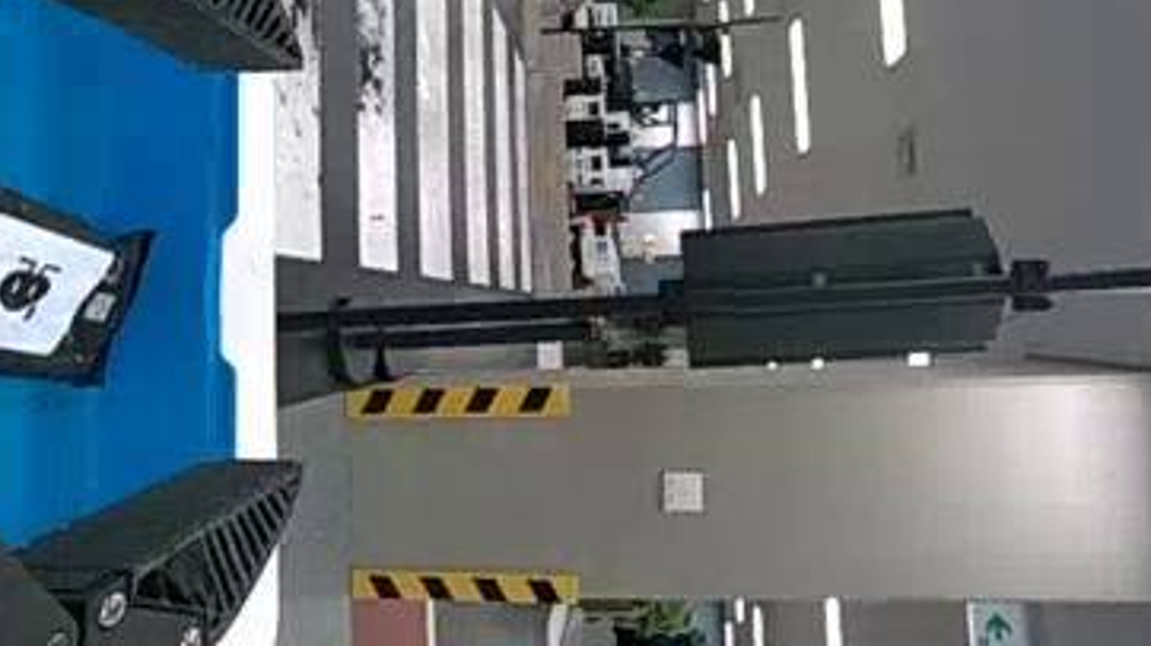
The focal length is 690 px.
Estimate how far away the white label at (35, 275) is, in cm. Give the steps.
Physical size ≈ 5.5 cm
Opposite edges: (9, 348), (51, 234)
Size in pixels = √((51 − 9)² + (348 − 234)²) = 121 px
Depth = focal length × physical size / size in pixels = 690 × 5.5 / 121 = 31.4 cm
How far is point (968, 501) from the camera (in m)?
2.154
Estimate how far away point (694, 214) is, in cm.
876.7
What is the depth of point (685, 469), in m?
2.283
